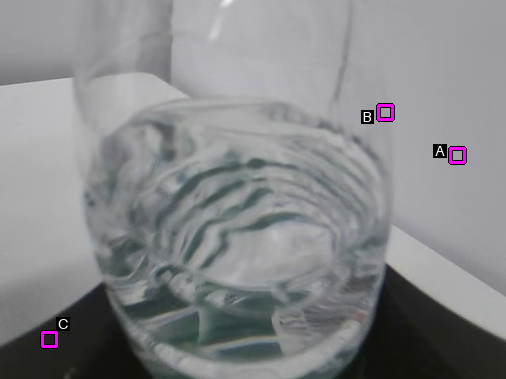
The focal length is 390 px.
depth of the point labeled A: 0.339 metres.
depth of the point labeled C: 0.069 metres.
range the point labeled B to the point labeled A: 0.073 metres.
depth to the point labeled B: 0.370 metres.
